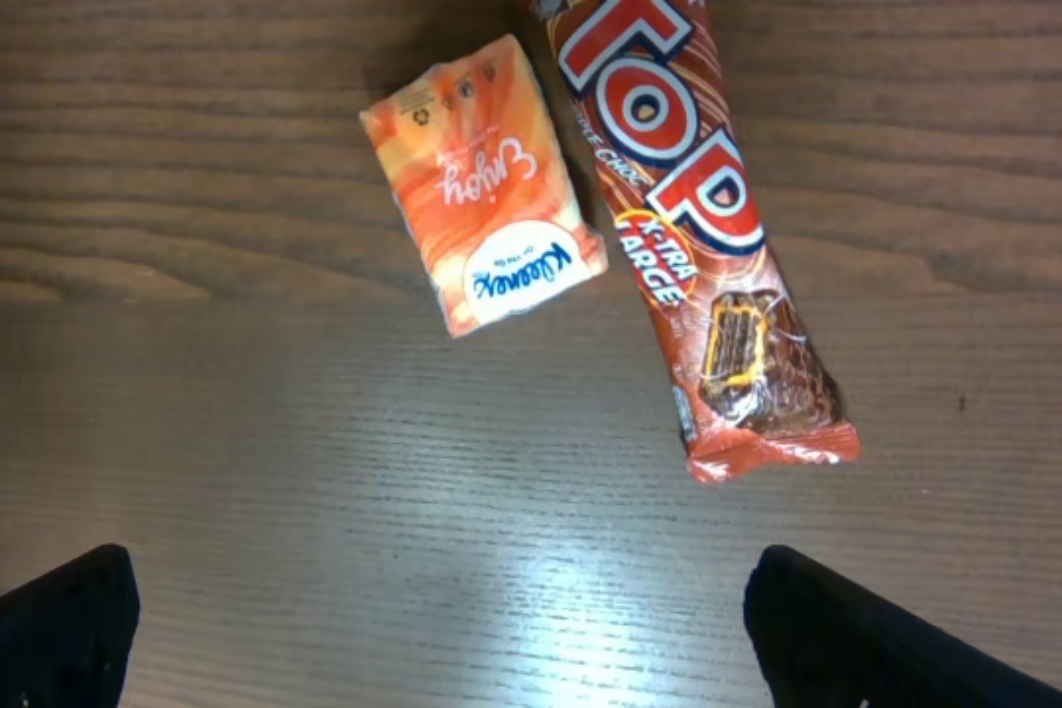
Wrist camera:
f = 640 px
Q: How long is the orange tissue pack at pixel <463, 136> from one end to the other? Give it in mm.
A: 75 millimeters
